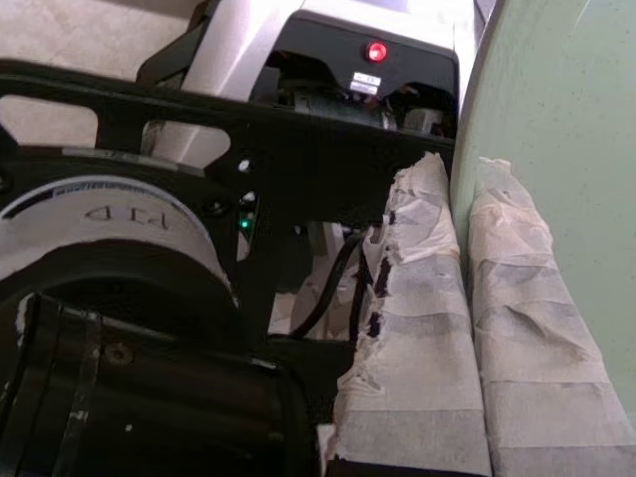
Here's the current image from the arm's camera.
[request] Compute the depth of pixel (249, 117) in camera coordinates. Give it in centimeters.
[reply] 27.8 centimeters.
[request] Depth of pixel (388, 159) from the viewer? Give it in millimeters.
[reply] 298 millimeters.
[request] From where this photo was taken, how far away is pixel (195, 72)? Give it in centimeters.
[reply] 85.8 centimeters.
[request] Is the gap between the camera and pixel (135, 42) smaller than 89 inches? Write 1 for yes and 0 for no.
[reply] 1
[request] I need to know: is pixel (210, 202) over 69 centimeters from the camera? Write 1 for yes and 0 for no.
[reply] 0
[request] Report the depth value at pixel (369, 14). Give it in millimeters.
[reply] 868 millimeters.
